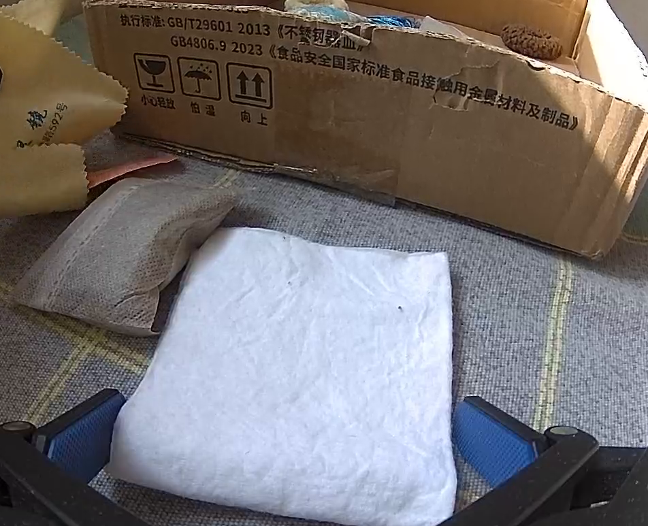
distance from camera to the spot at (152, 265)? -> 16.4 cm.
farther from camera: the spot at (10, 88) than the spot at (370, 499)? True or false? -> True.
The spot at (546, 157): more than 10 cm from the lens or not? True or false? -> True.
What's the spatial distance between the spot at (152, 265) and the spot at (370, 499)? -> 10.2 cm.
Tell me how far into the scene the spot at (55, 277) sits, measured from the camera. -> 16.5 cm.
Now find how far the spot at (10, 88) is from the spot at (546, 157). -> 20.1 cm.
